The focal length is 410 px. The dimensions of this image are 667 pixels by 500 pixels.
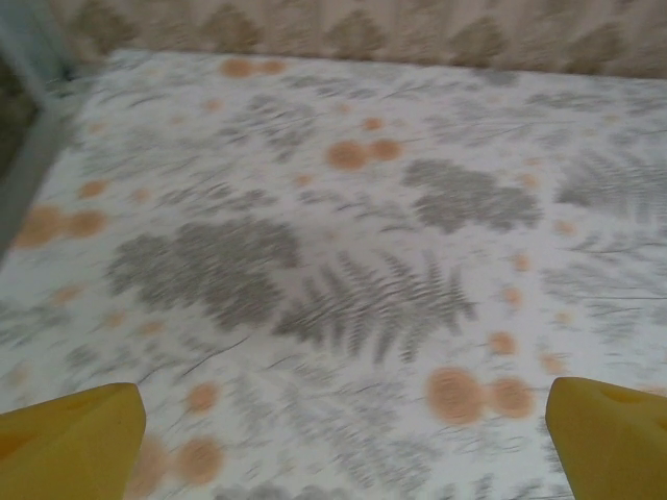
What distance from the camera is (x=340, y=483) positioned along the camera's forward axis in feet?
0.837

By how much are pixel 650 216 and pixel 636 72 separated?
0.235m

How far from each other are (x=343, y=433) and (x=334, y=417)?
1.2 centimetres

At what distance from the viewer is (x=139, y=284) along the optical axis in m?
0.320

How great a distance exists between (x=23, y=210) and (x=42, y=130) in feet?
0.413

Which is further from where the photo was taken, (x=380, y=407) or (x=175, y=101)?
(x=175, y=101)

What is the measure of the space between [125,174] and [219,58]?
19.1cm

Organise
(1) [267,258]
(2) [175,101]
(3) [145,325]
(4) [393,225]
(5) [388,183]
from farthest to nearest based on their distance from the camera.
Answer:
(2) [175,101], (5) [388,183], (4) [393,225], (1) [267,258], (3) [145,325]

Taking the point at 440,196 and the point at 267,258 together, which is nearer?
the point at 267,258

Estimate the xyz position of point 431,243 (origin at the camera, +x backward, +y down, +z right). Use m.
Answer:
(-0.353, -0.006, 0.082)

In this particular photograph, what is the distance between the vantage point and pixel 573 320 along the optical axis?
0.321 m

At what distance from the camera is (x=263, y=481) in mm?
254

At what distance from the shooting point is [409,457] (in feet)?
0.868

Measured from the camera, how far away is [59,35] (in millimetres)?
462

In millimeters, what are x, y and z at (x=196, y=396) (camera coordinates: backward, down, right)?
(-278, 101, -97)

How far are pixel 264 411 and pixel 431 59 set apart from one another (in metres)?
0.434

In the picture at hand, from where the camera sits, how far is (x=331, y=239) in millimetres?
350

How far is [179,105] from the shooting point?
42.9 cm

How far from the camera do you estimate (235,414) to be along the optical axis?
274 mm

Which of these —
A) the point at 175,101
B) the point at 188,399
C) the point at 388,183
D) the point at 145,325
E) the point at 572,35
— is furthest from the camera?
the point at 572,35

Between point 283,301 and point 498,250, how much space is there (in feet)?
0.622

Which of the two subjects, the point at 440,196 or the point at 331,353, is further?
the point at 440,196

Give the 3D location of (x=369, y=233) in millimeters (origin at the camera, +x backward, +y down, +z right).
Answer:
(-355, -15, 28)
